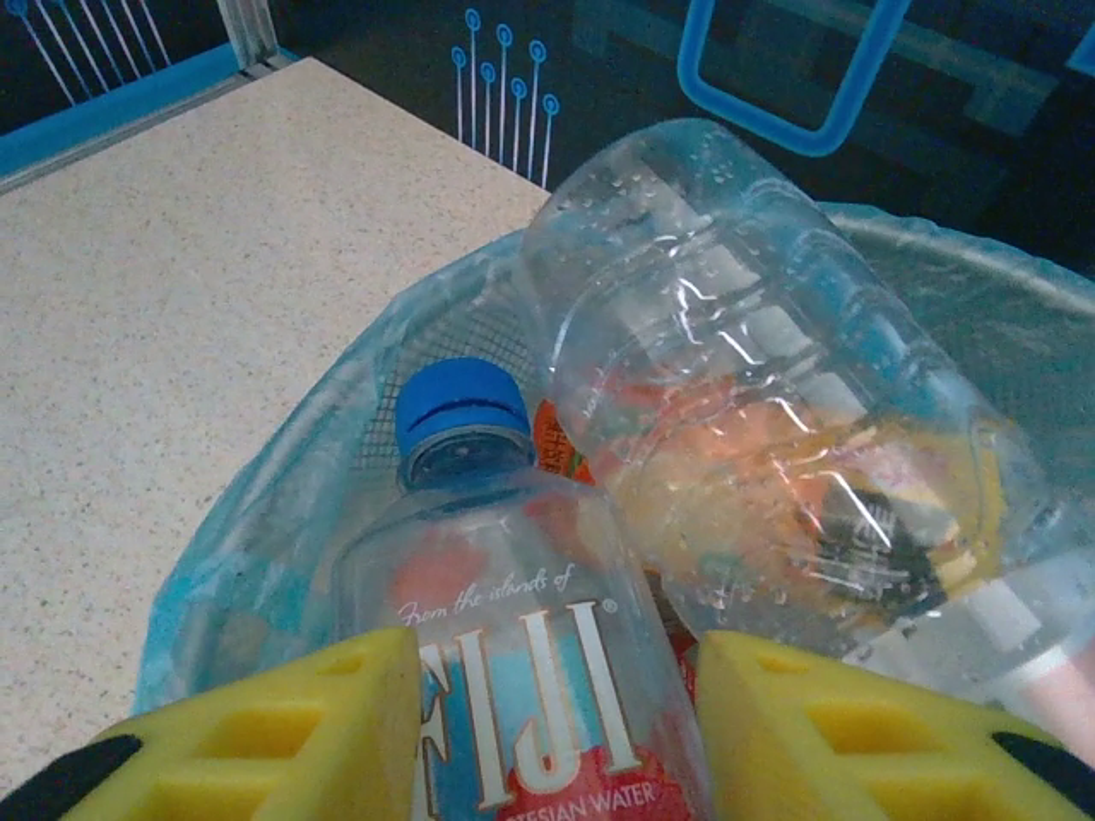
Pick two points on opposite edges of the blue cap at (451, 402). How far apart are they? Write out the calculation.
Real size: about 3.0 cm
Opposite edges: (395, 411), (519, 392)
Size in the image = sqrt((519 - 395)^2 + (411 - 392)^2) = 125 px
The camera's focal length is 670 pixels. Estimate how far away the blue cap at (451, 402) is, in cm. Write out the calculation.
Distance from the camera = focal length * real size / size in the image = 670 * 3.0 / 125 = 16.1 cm
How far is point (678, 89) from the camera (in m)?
0.49
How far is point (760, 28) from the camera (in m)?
0.42
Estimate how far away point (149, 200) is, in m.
0.60
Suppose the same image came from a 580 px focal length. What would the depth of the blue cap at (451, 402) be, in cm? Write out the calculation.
Distance from the camera = focal length * real size / size in the image = 580 * 3.0 / 125 = 13.9 cm
